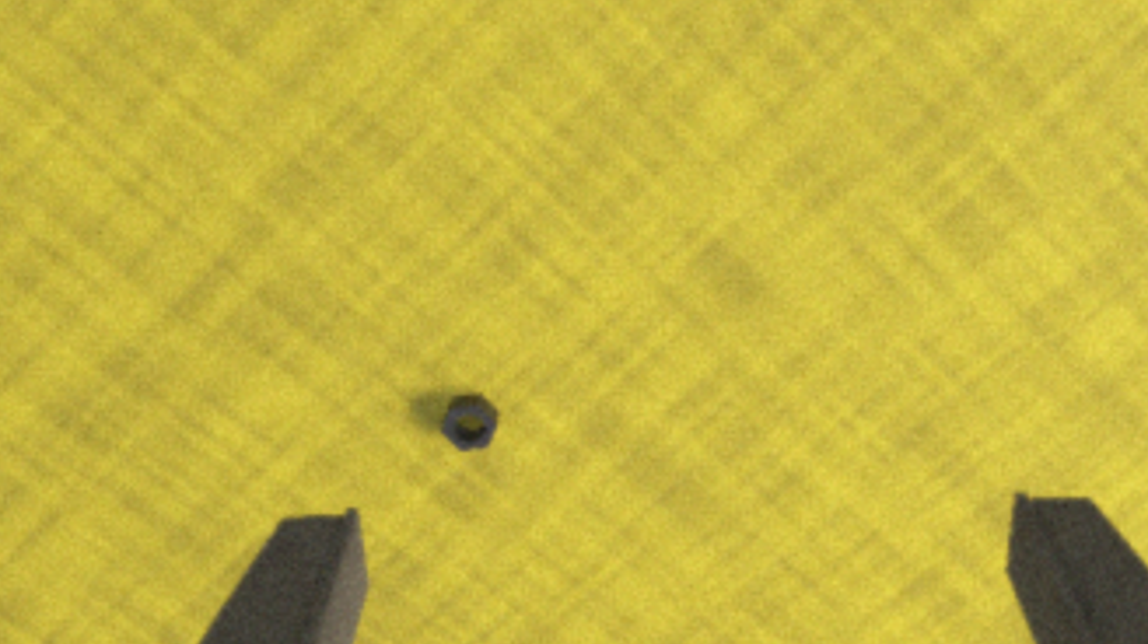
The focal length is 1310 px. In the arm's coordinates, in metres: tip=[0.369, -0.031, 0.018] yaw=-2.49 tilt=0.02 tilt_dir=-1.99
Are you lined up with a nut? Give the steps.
Nut: at (470, 435)
Where the gripper would land: (649, 155)
Error right in the picture ≈ -0.036 m
Error up in the picture ≈ -0.056 m
Picture right, in the arm's axes = (cos(yaw), sin(yaw)) = (cos(-2.49), sin(-2.49)) = (-0.795, -0.606)
Picture up, in the arm's axes = (-sin(yaw), cos(yaw)) = (0.606, -0.795)
Move = error right × picture right + error up × picture up = -0.036 × (-0.795, -0.606) + (-0.056) × (0.606, -0.795) = (-0.005, 0.066) m
Target = tip + move = (0.369, -0.031) + (-0.005, 0.066) = (0.364, 0.035) m
Length of the move = √((-0.005)² + 0.066²) = 0.066 m
Lined up (within 0.02 m)? 0.066 ≥ 0.02, so no
